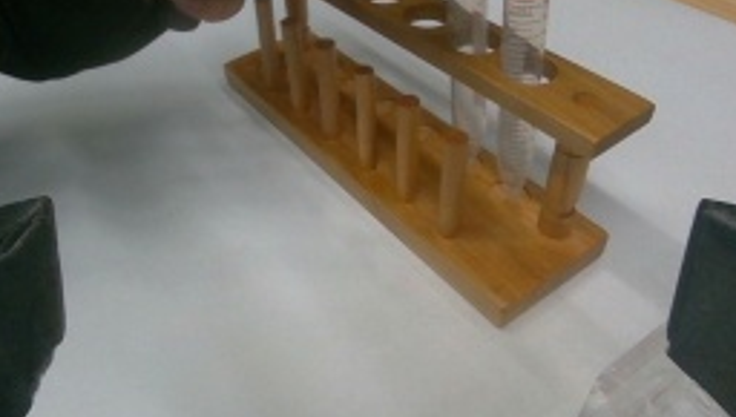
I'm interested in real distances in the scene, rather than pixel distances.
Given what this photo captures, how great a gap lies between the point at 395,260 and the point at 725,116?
0.22 meters

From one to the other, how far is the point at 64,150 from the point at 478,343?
0.26 meters

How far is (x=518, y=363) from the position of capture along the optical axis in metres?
0.26

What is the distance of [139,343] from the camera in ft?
0.88

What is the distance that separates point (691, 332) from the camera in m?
0.09

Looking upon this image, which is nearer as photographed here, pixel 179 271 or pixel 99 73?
pixel 179 271

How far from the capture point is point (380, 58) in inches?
16.73

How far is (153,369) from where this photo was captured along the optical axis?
25.9cm

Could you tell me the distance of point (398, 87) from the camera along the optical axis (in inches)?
15.73

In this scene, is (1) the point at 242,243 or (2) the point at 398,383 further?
(1) the point at 242,243

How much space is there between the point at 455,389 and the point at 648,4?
1.130ft

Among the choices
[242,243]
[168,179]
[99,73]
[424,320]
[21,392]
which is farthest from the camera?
[99,73]

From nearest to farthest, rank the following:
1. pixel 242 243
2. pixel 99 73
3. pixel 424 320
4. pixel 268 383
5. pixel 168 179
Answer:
pixel 268 383 → pixel 424 320 → pixel 242 243 → pixel 168 179 → pixel 99 73

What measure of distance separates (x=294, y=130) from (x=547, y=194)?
0.14 m

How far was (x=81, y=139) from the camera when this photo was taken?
369mm

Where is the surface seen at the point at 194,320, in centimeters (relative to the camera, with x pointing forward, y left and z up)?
(27.6, 7.8, -5.0)

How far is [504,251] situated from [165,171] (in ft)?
0.62

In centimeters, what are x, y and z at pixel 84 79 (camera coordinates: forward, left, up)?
(41.6, 19.8, 9.0)

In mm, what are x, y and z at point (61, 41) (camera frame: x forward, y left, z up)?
(268, 139, 76)

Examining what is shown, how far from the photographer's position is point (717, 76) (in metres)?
0.40

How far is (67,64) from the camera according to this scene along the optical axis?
11.05 inches

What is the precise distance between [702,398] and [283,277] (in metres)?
0.17

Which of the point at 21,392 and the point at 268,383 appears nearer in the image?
the point at 21,392
